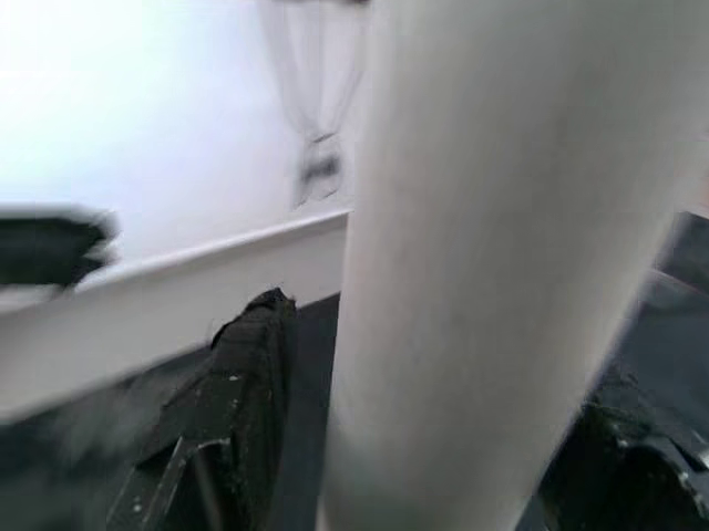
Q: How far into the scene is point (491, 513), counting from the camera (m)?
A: 0.06 metres
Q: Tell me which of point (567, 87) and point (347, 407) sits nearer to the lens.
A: Point (567, 87)
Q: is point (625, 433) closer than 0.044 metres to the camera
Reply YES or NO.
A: NO
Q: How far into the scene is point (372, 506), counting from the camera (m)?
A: 0.07 metres
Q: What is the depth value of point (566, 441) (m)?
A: 0.07 metres
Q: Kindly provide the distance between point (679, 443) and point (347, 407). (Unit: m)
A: 0.05 metres
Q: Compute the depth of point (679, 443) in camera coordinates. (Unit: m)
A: 0.06 metres
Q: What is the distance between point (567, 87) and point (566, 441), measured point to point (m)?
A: 0.05 metres
